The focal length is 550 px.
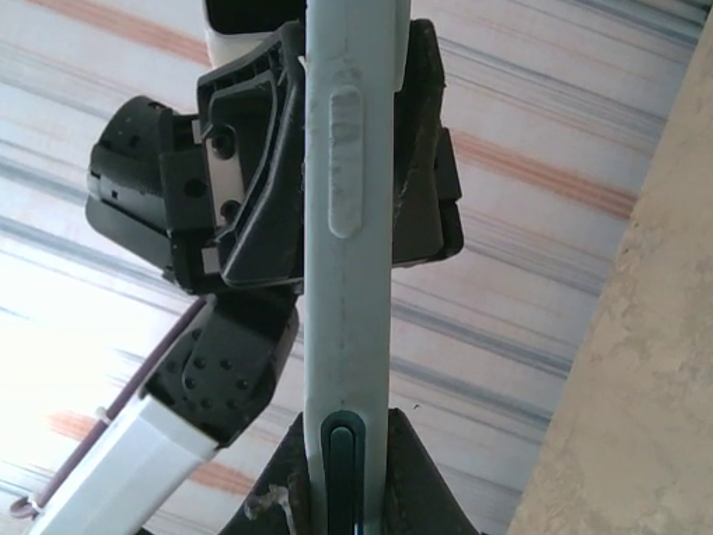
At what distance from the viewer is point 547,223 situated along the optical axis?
71.3 cm

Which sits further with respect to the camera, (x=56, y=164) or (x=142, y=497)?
(x=56, y=164)

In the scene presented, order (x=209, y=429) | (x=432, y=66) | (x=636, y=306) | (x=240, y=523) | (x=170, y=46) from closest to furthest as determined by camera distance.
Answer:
1. (x=240, y=523)
2. (x=432, y=66)
3. (x=209, y=429)
4. (x=636, y=306)
5. (x=170, y=46)

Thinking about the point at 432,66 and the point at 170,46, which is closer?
the point at 432,66

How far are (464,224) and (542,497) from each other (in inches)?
13.10

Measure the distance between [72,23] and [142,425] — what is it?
606mm

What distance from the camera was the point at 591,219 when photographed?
71.2 centimetres

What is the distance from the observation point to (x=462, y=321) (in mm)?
727

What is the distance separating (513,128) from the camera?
701mm

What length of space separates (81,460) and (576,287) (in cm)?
60.1

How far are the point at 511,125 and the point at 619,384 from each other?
33.7cm

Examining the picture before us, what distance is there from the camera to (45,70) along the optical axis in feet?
2.278

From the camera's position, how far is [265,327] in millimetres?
285

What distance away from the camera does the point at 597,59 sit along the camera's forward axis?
0.691 metres

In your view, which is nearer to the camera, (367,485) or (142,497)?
(367,485)

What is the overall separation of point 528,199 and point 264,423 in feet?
1.493

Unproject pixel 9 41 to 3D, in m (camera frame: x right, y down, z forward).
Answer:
(-0.449, -0.293, 0.691)

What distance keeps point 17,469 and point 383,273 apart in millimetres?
866

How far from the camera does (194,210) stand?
175 mm

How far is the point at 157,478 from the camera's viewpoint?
0.319m

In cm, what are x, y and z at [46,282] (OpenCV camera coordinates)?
(-41.1, 1.9, 72.1)

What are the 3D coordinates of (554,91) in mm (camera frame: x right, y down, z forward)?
(250, -223, 695)

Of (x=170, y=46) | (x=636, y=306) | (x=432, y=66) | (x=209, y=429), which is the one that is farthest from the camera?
(x=170, y=46)
